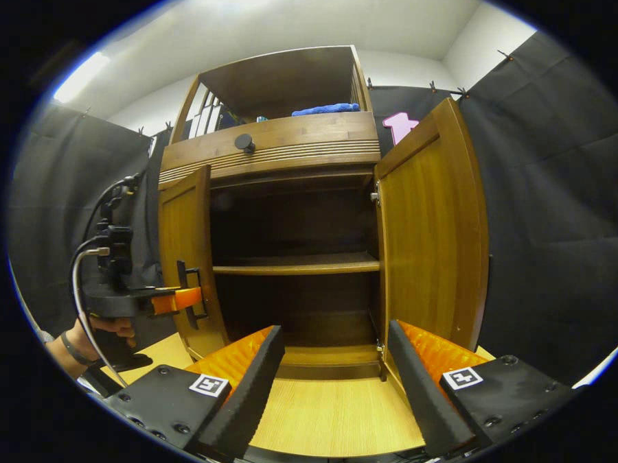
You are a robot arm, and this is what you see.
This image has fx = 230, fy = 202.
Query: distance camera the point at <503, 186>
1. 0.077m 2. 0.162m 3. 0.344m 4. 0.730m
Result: 4
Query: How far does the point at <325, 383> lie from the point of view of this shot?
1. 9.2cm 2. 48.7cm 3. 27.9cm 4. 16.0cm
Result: 2
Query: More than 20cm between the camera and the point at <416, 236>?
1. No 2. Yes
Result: 2
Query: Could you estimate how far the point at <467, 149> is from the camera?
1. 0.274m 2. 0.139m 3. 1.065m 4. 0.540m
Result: 2
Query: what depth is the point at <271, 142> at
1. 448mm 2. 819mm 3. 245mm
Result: 1
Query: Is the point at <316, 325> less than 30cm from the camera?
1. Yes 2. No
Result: 2
